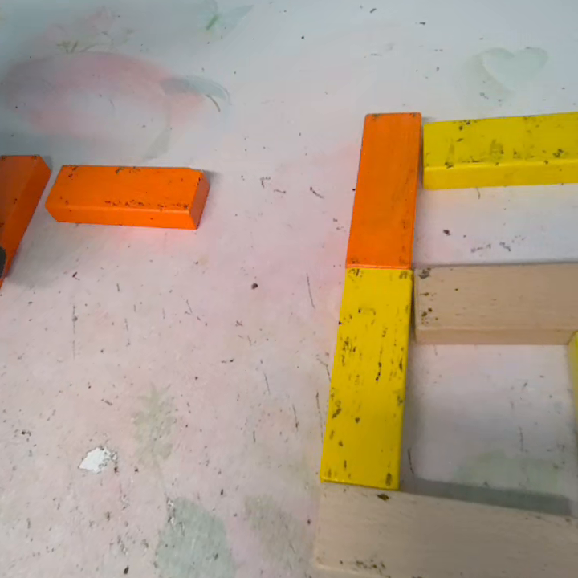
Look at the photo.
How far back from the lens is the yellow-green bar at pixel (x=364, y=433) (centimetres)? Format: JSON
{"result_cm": 21.0}

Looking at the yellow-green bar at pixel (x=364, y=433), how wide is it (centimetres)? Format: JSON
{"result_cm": 2.9}

